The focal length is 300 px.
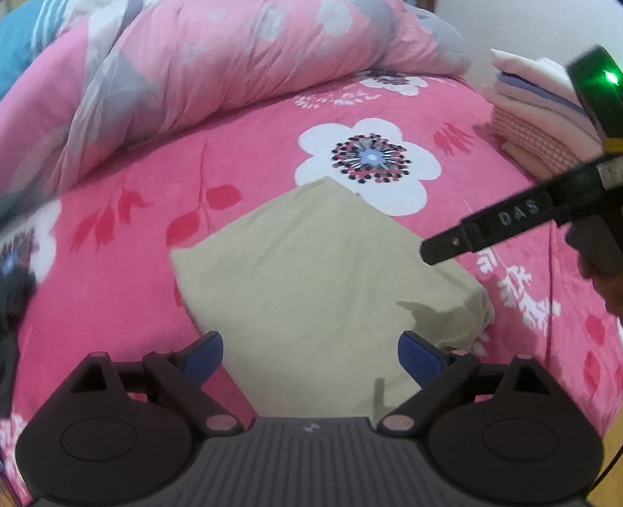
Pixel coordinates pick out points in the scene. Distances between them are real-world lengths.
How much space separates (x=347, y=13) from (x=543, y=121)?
1.358 ft

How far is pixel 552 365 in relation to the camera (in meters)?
0.220

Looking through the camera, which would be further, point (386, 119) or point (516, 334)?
point (386, 119)

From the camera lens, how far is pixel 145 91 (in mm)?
339

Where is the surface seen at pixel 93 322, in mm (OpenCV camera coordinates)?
(-228, 68, 252)

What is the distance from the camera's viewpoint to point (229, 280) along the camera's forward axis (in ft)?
0.871

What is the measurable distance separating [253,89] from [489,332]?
0.491m

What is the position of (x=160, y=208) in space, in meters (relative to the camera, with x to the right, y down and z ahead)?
(-0.191, -0.059, 0.348)

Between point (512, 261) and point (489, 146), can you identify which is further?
point (489, 146)

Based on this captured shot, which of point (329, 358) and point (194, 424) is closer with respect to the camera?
point (194, 424)

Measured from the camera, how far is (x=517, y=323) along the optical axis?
0.258 m

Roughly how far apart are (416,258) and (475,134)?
0.384 metres

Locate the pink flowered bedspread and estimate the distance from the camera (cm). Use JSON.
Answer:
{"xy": [268, 142], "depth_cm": 43.2}

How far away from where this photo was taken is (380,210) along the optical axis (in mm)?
359

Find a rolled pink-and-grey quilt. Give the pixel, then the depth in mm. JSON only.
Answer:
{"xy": [211, 66], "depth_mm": 377}

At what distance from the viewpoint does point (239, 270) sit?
272 millimetres

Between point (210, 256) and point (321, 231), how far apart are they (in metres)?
0.112

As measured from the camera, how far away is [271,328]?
0.244 m

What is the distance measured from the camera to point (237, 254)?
0.926ft
